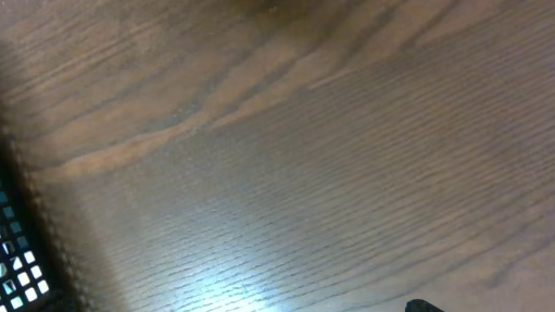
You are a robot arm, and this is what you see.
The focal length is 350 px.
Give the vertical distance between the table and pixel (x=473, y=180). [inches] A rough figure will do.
0
